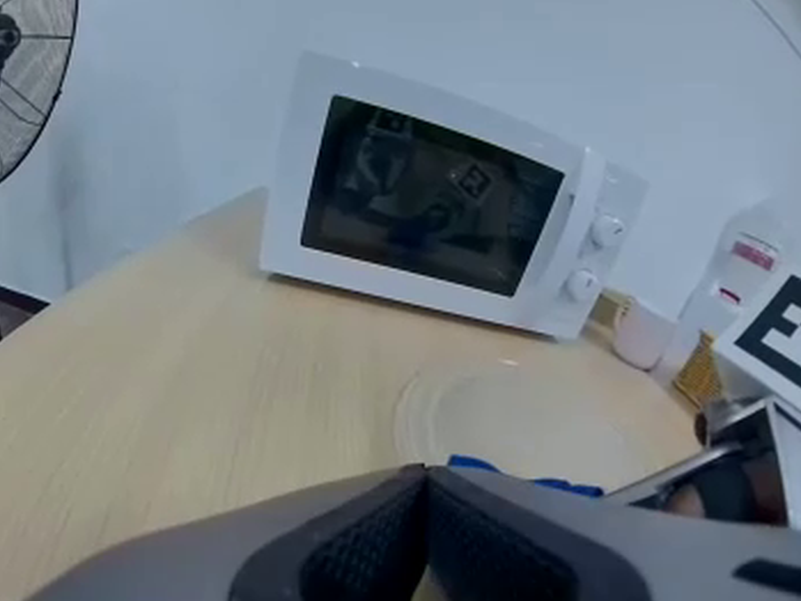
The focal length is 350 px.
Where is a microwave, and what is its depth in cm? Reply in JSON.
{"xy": [411, 193], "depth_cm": 36.8}
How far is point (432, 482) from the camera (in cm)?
9.7
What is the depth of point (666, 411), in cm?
39.4
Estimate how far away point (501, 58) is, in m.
0.90
